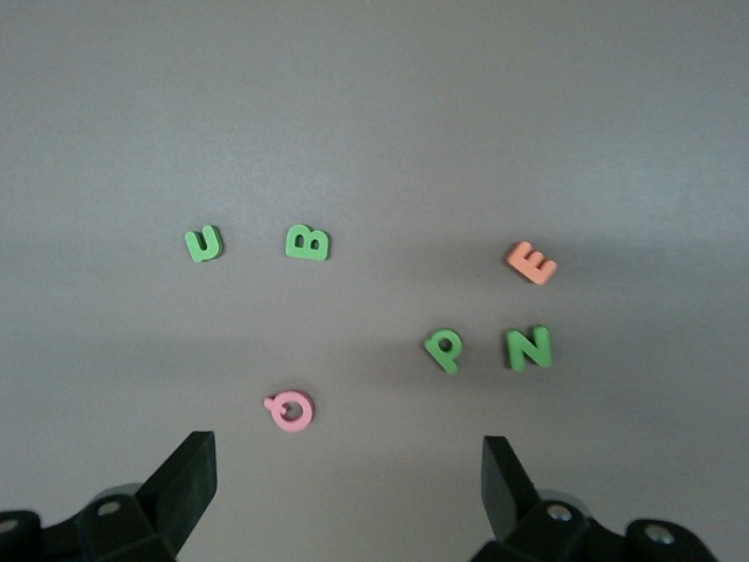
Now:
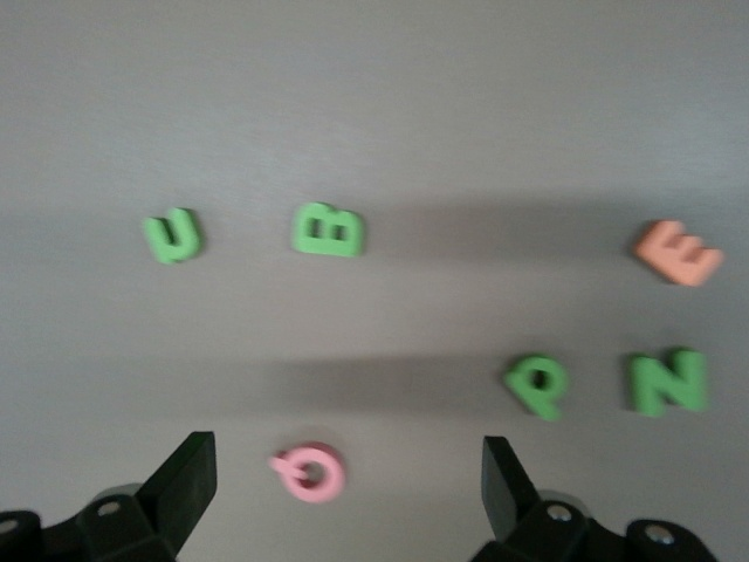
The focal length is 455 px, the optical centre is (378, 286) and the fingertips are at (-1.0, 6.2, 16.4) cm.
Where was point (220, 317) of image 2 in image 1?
[232, 300]
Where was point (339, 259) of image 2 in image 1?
[314, 261]
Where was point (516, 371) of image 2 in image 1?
[431, 339]
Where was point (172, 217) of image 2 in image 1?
[203, 231]
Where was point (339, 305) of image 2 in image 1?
[313, 292]
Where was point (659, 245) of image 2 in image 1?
[520, 257]
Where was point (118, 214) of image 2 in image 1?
[167, 228]
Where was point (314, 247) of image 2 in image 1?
[297, 253]
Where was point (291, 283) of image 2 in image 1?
[282, 277]
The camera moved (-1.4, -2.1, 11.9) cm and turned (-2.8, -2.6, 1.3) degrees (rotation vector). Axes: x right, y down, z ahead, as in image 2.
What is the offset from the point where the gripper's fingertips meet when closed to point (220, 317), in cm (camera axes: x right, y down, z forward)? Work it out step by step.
Same point in image 1: (232, 300)
Lens distortion: small
Corrected for the turn = (232, 300) rotated by (2.8, 2.6, -1.3) degrees = (255, 281)
Shift in y = 281 - 317 = -36 px
Pixels from centre = 281 - 286 = -5 px
Depth = (focal length · move down - pixels from centre · move ahead) / shift = (455 · (-2.1) - (-5) · 11.9) / (-36) = (-955.5 - (-59.5)) / (-36) = -896 / (-36) = 24.9 cm
Right of the camera = (x - centre x) · depth / focal length = (220 - 378) · 24.9 / 455 = -8.6 cm
Down from the camera = (y - centre y) · depth / focal length = (317 - 286) · 24.9 / 455 = 1.7 cm
Offset = (right, down, depth) - fingertips = (-8.6, 1.7, 24.9) - (-1.0, 6.2, 16.4) = (-7.6, -4.5, 8.5) cm
Between the fingers? no
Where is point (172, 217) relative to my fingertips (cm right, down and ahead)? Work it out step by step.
Same point in image 1: (203, 231)
Lens distortion: small
Corrected for the turn = (203, 231) rotated by (2.8, 2.6, -1.3) degrees = (224, 213)
Shift in x = 224 - 172 = 52 px
Pixels from centre = 224 - 378 = -154 px
Depth = (focal length · move right - pixels from centre · move ahead) / shift = (455 · (-1.4) - (-154) · 11.9) / 52 = (-637 - (-1832.6)) / 52 = 1195.6 / 52 = 23.0 cm
Right of the camera = (x - centre x) · depth / focal length = (172 - 378) · 23.0 / 455 = -10.4 cm
Down from the camera = (y - centre y) · depth / focal length = (217 - 286) · 23.0 / 455 = -3.5 cm
Offset = (right, down, depth) - fingertips = (-10.4, -3.5, 23.0) - (-1.0, 6.2, 16.4) = (-9.4, -9.7, 6.6) cm
Between the fingers? no
